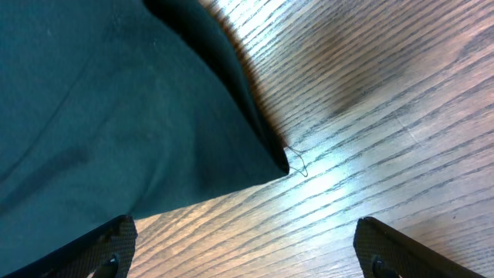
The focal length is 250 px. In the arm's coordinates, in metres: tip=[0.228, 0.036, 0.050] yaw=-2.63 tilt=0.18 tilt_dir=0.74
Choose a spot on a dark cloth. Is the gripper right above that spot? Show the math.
Dark cloth: pixel (137, 136)
Spot straight below the gripper: (262, 154)
Error right in the picture ~ -0.076 m
Error up in the picture ~ 0.006 m
Picture right, in the arm's axes = (cos(yaw), sin(yaw)) = (cos(-2.63), sin(-2.63)) = (-0.872, -0.490)
Picture up, in the arm's axes = (-sin(yaw), cos(yaw)) = (0.490, -0.872)
Move = error right * picture right + error up * picture up = -0.076 * (-0.872, -0.490) + 0.006 * (0.490, -0.872) = (0.069, 0.032) m
Target = tip + move = (0.228, 0.036) + (0.069, 0.032) = (0.297, 0.068) m
Distance to move = sqrt(0.069**2 + 0.032**2) = 0.076 m
Lined up (within 0.02 m)? 0.076 >= 0.02, so no
